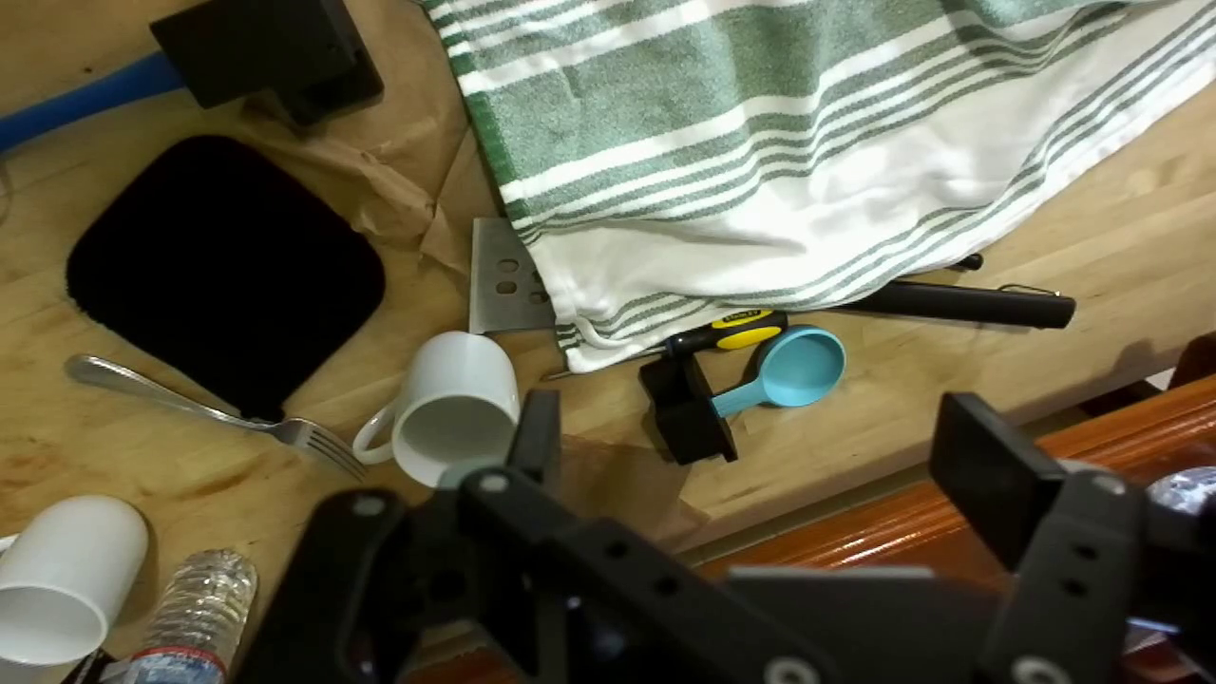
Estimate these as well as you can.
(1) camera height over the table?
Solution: Roughly 45.4 cm
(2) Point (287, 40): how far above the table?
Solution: Roughly 4.4 cm
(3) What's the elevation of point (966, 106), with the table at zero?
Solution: Roughly 0.0 cm
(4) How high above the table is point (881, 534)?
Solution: Roughly 12.1 cm
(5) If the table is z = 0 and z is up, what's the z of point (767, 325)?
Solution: Roughly 2.4 cm
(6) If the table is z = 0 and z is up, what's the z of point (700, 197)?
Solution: Roughly 2.5 cm
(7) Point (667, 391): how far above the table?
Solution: Roughly 1.9 cm
